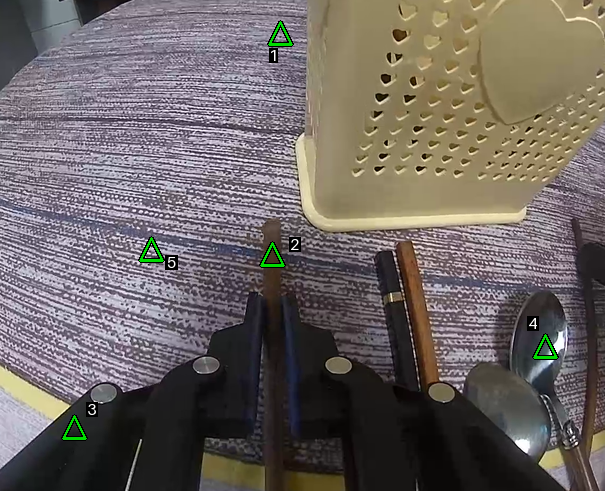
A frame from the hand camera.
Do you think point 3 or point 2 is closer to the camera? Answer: Point 3.
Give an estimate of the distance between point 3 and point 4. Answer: 164 millimeters.
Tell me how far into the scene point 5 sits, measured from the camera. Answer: 137 millimeters.
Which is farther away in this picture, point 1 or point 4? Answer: Point 1.
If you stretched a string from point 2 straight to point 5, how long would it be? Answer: 54 millimeters.
